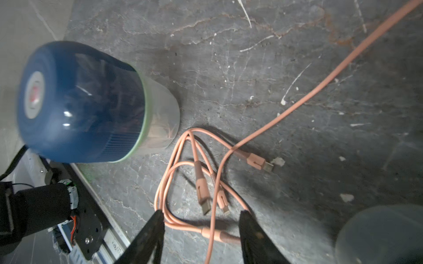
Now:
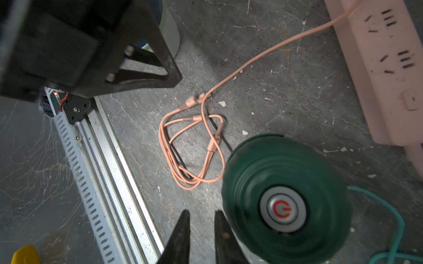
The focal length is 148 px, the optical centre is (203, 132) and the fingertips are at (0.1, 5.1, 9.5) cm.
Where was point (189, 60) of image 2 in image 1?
[200, 121]
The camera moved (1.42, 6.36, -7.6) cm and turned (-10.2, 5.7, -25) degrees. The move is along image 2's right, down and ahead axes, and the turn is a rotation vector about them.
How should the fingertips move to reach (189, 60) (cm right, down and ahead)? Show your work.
Same point in image 1: (200, 121)
Lens distortion: small, but non-square pixels can throw off triangulation
Estimated depth ≈ 23.8 cm
Right of the camera ≈ -2.3 cm
Down from the camera ≈ -10.7 cm
Offset = (right, down, depth) − fingertips = (-2.3, -10.7, 23.8) − (0.1, 5.1, 9.5) = (-2.4, -15.8, 14.3) cm
Would the fingertips close on that exact spot? no
